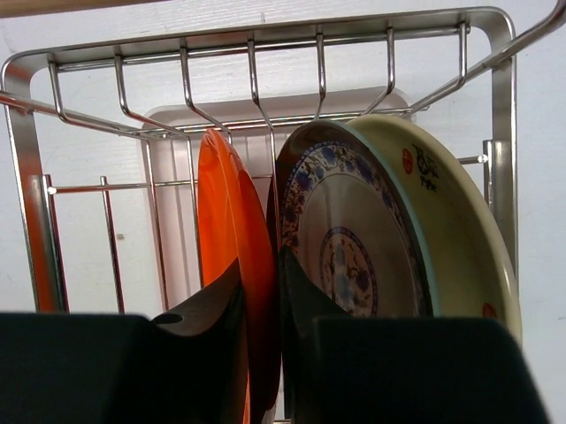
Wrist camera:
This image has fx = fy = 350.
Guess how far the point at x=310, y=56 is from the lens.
24.9 cm

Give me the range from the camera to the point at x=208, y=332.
5.6 cm

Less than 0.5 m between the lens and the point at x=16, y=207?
yes

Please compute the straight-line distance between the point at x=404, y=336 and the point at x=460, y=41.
12.2 cm

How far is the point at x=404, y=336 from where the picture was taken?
3.3 cm

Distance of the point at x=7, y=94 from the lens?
11.6 cm

